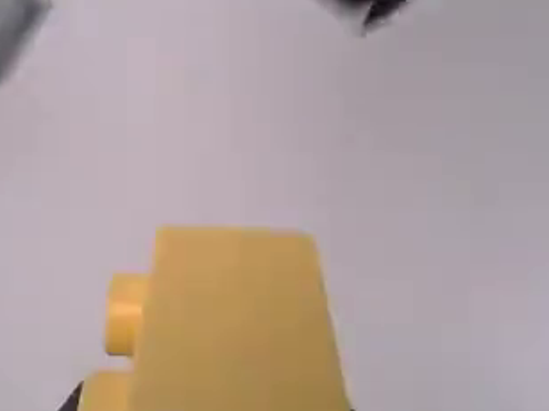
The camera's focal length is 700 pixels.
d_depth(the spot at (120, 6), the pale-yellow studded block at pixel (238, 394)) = 13.7 in
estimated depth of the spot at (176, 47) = 15.3 in
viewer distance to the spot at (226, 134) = 14.5 in
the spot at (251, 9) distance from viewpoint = 15.0 in
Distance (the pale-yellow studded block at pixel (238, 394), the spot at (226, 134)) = 12.3 in
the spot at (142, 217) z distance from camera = 14.6 in
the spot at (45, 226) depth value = 15.2 in
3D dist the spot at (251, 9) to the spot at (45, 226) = 6.6 in
